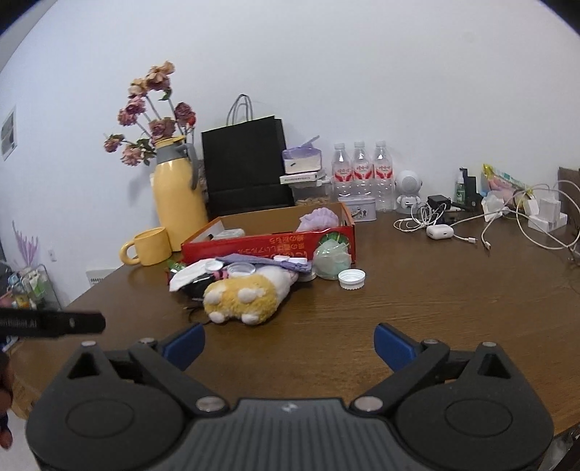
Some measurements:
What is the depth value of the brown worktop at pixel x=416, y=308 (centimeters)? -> 31.7
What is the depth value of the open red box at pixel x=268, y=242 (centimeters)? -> 46.5
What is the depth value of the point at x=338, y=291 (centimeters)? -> 39.1
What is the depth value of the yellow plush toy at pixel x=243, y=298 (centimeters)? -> 31.9
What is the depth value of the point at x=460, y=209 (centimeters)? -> 70.7
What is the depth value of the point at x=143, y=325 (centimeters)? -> 36.8
